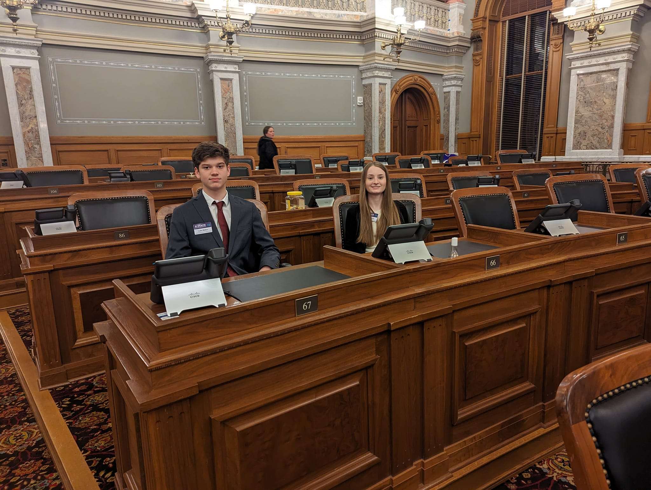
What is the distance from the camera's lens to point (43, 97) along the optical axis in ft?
22.2

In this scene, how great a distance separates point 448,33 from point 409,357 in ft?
36.1

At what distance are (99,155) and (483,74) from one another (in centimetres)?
853

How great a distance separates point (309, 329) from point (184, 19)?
7.98 meters

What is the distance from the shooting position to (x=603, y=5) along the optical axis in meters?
6.02

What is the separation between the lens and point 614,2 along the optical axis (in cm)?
750

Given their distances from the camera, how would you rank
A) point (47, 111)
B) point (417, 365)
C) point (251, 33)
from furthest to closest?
point (251, 33), point (47, 111), point (417, 365)

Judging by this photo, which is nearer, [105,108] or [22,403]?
[22,403]

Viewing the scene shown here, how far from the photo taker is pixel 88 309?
2361 millimetres

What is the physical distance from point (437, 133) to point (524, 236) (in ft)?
31.6

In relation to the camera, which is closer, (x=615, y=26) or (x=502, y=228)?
(x=502, y=228)

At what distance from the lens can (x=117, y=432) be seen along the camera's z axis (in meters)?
1.39

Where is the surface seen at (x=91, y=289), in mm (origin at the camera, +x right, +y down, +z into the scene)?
(-1244, 239, 2354)

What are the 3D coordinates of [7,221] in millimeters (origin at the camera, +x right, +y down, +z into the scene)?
(-2449, -182, 3414)

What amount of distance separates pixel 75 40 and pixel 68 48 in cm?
17

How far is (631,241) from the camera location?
2.07m

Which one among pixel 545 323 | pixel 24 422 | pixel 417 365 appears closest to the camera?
pixel 417 365

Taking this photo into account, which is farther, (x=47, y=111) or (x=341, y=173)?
(x=47, y=111)

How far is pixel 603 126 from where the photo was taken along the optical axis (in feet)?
26.2

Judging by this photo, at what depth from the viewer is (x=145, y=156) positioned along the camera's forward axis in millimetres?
7695

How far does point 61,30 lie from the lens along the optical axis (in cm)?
679

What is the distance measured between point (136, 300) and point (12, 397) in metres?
1.63

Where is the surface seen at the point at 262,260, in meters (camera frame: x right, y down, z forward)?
(-0.31, 0.08, 2.18)
